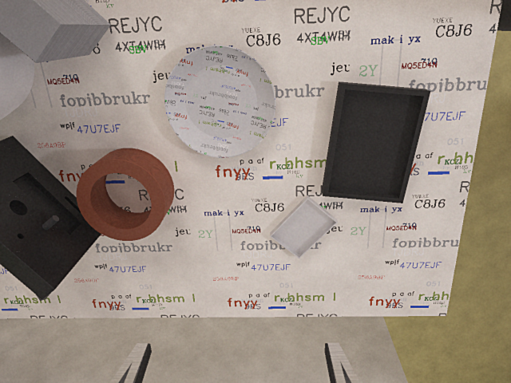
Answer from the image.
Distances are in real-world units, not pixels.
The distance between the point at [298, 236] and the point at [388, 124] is 189 mm.
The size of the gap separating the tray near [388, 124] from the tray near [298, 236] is 16 mm.
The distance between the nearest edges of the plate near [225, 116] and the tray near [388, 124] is 71 mm.
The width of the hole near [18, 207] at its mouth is 21 mm.
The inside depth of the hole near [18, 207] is 9 mm.
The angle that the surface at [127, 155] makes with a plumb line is 0°.
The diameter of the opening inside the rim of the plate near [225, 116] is 130 mm.
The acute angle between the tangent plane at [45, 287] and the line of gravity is 89°.
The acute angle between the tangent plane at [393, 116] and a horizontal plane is 0°.
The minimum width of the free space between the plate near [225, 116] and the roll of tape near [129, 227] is 47 mm.
